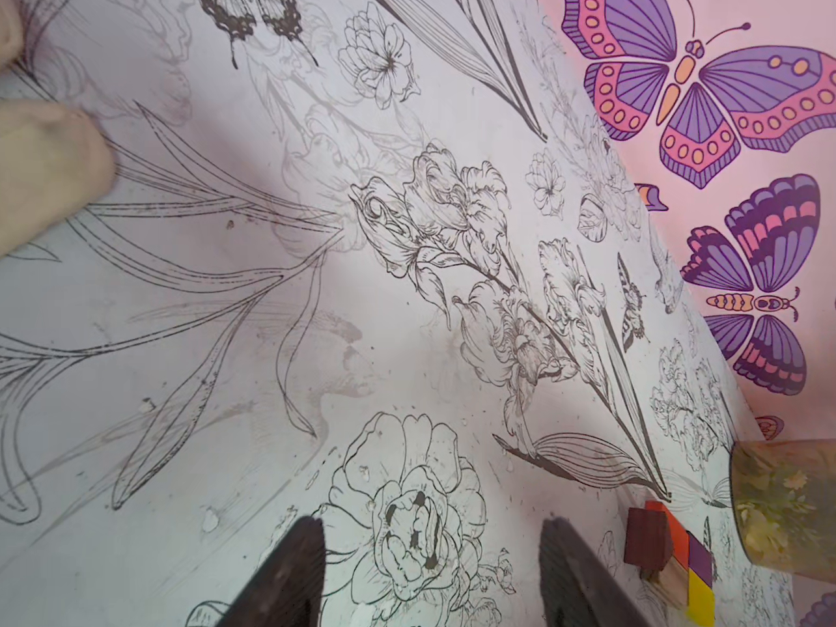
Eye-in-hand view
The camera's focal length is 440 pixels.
What is the remaining forward travel for the fingers to reach the dark brown triangle?
A: 16.5 cm B: 11.0 cm
A
Gripper needs to go left or right to reach the dark brown triangle?
A: left B: right
B
